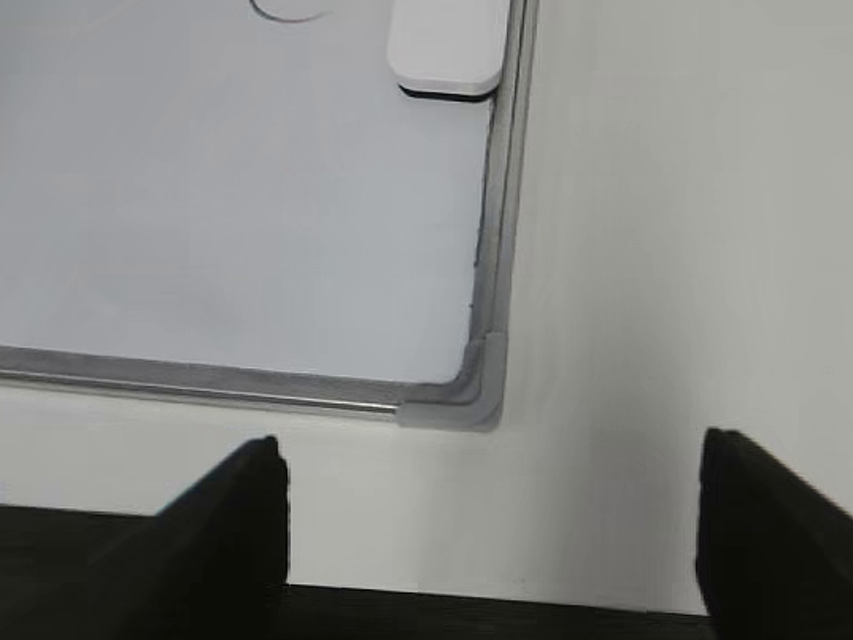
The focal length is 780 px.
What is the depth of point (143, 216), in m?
0.400
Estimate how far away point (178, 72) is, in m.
0.429
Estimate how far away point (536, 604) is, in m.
0.349
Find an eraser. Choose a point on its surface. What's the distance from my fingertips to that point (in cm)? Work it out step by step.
Where the fingertips would meet: pixel (490, 488), depth: about 12.1 cm
Eraser: pixel (450, 27), depth: about 42.0 cm
Ahead = object depth - fingertip depth = 42.0 - 12.1 = 29.9 cm
Right of the fingertips: about -2.4 cm
Down from the fingertips: about -18.5 cm
Distance = sqrt(ahead^2 + right^2 + down^2) = sqrt(29.9^2 + (-2.4)^2 + (-18.5)^2) = 35.2 cm
